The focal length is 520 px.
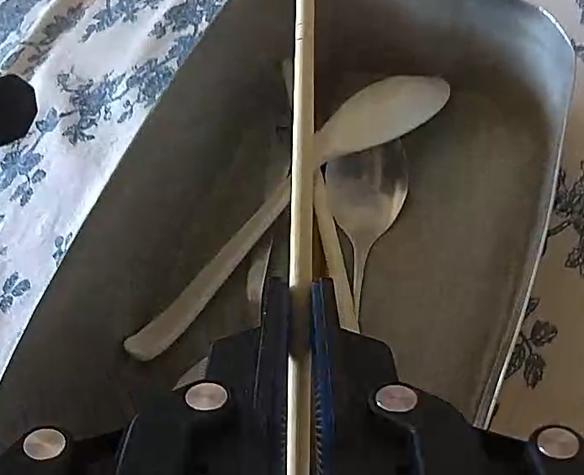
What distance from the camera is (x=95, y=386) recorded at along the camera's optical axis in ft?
0.538

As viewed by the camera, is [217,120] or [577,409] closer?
[577,409]

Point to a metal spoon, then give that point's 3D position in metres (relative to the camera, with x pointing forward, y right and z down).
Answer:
[370,186], at (0.177, 0.027, -0.017)

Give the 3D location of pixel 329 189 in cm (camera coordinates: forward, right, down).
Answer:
(17.9, 1.3, -1.7)

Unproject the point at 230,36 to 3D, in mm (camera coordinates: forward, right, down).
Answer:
(179, -23, -73)

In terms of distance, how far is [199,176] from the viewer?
18.8 cm

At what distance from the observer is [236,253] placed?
0.180 meters

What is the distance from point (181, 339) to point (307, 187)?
81 millimetres

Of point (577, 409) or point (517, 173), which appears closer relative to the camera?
point (577, 409)

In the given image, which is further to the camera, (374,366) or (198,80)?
(198,80)

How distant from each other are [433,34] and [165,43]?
0.149 meters

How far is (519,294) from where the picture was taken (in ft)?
0.501

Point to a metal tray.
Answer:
(551, 140)

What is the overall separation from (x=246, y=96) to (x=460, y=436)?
15.8 cm

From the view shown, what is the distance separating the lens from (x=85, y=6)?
0.975 feet

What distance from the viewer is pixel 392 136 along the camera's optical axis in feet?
0.574

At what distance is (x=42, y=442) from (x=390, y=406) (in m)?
0.056

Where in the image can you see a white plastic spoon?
(379, 114)

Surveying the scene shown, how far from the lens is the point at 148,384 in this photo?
17.8cm

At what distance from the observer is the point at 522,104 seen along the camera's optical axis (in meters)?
0.174

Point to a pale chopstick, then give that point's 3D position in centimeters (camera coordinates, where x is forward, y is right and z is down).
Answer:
(303, 106), at (13.9, 0.3, -3.6)
